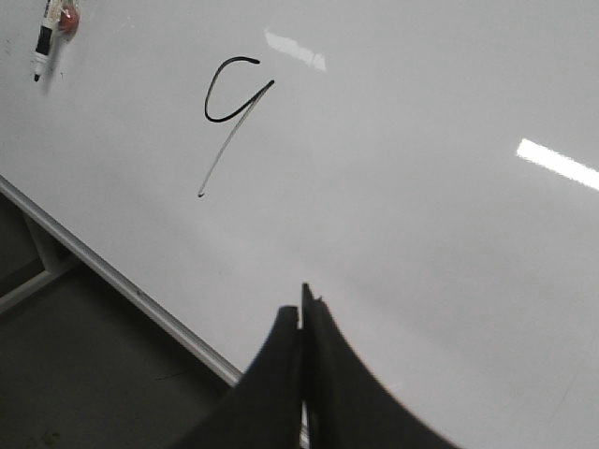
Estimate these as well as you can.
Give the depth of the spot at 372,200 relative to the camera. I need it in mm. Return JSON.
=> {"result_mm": 363}
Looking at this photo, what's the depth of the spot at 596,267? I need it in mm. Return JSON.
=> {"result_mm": 295}
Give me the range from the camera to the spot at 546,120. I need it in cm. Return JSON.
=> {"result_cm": 30.6}
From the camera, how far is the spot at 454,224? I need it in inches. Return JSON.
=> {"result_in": 13.1}
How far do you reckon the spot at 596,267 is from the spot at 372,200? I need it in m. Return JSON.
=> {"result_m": 0.154}
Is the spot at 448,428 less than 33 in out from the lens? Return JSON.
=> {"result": true}
